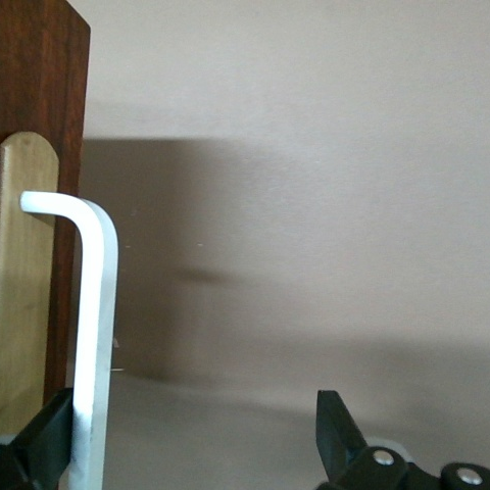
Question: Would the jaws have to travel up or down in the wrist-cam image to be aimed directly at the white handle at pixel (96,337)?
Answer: up

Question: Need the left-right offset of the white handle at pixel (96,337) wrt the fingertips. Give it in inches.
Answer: left by 1.3

